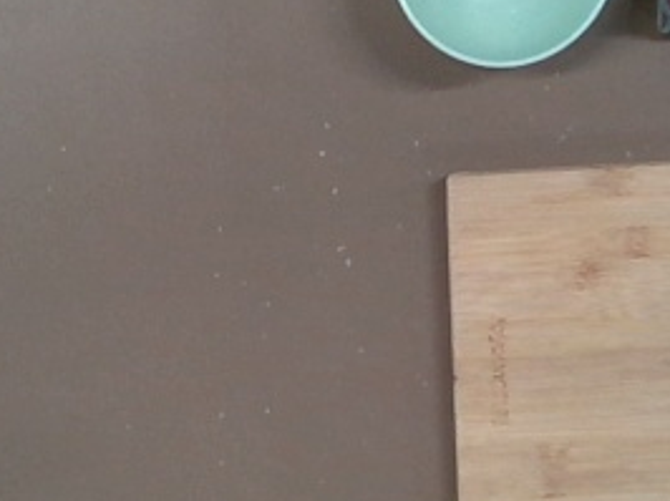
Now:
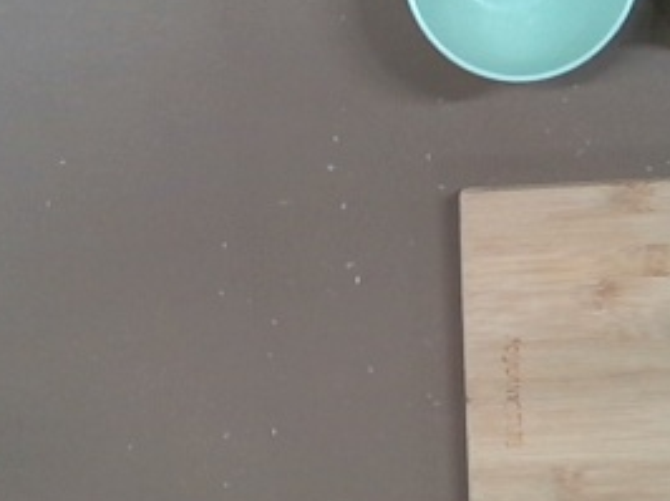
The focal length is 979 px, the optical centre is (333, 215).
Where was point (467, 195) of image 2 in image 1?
[454, 179]
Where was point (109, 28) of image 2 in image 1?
[109, 20]
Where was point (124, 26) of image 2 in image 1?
[124, 17]
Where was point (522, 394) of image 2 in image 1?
[508, 372]
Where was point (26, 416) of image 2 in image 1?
[27, 396]
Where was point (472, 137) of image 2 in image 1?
[458, 123]
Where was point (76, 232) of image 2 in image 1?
[77, 217]
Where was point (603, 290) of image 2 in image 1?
[585, 272]
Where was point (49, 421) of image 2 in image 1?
[49, 401]
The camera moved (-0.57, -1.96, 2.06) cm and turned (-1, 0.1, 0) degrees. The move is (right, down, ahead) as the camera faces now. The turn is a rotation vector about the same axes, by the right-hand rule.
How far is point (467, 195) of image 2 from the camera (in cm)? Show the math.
Match in image 1: (454, 179)
Lens distortion: small
With the camera's turn undone = (454, 179) rotated by (1, -0.1, 0) degrees = (452, 162)
Shift in y = 162 - 195 = -33 px
Pixels from centre = 162 - 215 = -53 px
Depth = (focal length * move down - pixels from centre * move ahead) / shift = (979 * (-1.96) - (-53) * 2.06) / (-33) = (-1918.84 - (-109.18)) / (-33) = -1809.66 / (-33) = 54.8 cm
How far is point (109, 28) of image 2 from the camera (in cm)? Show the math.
Match in image 1: (109, 20)
Lens distortion: small
With the camera's turn undone = (109, 20) rotated by (1, -0.1, 0) degrees = (106, 2)
Shift in y = 2 - 28 = -26 px
Pixels from centre = 2 - 215 = -213 px
Depth = (focal length * move down - pixels from centre * move ahead) / shift = (979 * (-1.96) - (-213) * 2.06) / (-26) = (-1918.84 - (-438.78)) / (-26) = -1480.06 / (-26) = 56.9 cm
